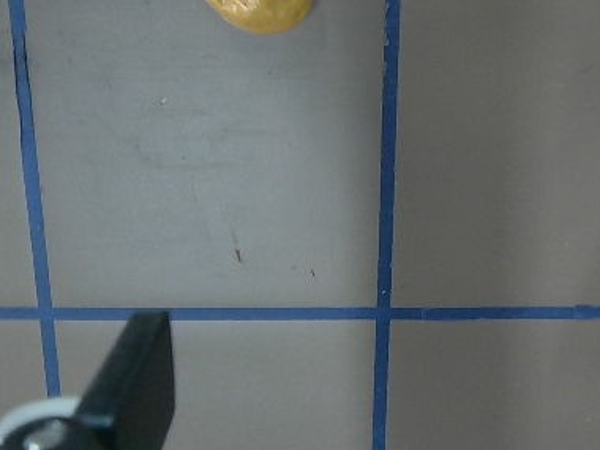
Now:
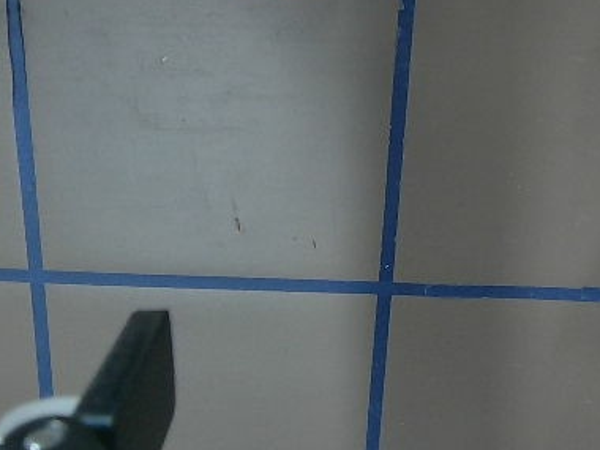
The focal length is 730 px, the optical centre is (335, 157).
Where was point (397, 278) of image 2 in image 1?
[394, 303]
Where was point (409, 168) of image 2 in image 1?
[401, 195]
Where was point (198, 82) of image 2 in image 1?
[196, 121]
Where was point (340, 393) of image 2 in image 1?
[344, 419]
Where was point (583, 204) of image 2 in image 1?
[570, 224]
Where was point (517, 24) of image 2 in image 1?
[497, 54]
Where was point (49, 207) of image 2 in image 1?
[57, 246]
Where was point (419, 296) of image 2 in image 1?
[417, 319]
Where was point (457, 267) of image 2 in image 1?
[452, 290]
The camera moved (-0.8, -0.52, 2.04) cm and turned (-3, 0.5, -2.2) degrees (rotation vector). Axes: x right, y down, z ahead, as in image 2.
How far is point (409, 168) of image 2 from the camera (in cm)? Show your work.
Match in image 1: (401, 195)
Lens distortion: small
With the camera's turn undone = (401, 195) rotated by (3, -0.5, 2.2) degrees = (394, 159)
Shift in x = 394 - 409 = -15 px
Pixels from centre = 394 - 335 = 59 px
Depth = (focal length * move right - pixels from centre * move ahead) / shift = (730 * (-0.8) - 59 * 2.04) / (-15) = (-584 - 120.36) / (-15) = -704.36 / (-15) = 47.0 cm
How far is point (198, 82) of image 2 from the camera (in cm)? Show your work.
Match in image 1: (196, 121)
Lens distortion: small
With the camera's turn undone = (196, 121) rotated by (3, -0.5, 2.2) degrees = (191, 77)
Shift in x = 191 - 198 = -7 px, too small to triangulate
Depth by eye ≈ 45.7 cm
